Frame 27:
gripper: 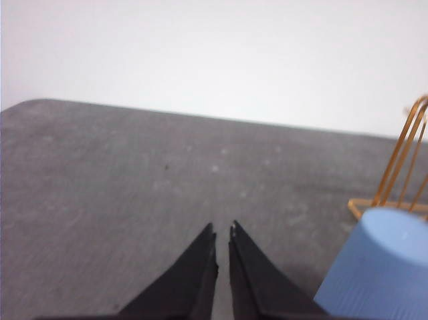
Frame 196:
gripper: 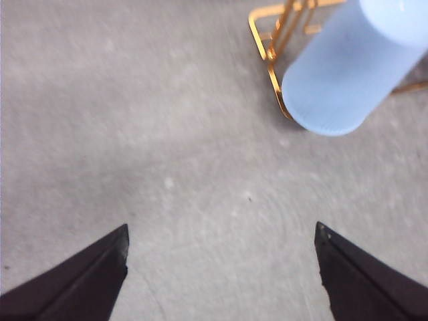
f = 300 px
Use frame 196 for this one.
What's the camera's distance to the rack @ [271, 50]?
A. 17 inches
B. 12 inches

B.

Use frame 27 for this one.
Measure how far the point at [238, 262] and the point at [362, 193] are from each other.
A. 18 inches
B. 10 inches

A.

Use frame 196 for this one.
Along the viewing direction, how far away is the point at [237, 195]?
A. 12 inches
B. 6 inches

A.

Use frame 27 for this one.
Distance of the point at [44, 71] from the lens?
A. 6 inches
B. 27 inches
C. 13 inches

B.

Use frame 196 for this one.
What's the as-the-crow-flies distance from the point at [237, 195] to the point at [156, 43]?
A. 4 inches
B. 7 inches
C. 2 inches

B.

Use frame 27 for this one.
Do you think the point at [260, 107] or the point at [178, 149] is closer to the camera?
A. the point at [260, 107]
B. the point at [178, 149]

B.

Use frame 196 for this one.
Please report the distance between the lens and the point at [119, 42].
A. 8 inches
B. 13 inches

B.

